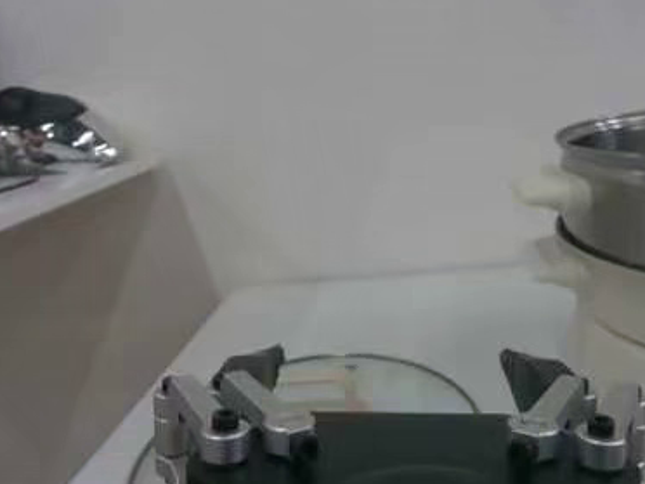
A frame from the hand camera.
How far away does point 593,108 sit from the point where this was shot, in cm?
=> ~69.3 centimetres
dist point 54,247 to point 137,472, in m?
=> ~0.523 metres
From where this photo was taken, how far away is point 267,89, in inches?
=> ~30.5 inches
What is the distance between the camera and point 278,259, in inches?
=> ~33.3 inches
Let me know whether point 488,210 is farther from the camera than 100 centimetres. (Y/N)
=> N
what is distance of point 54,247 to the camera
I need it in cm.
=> ~91.2 centimetres
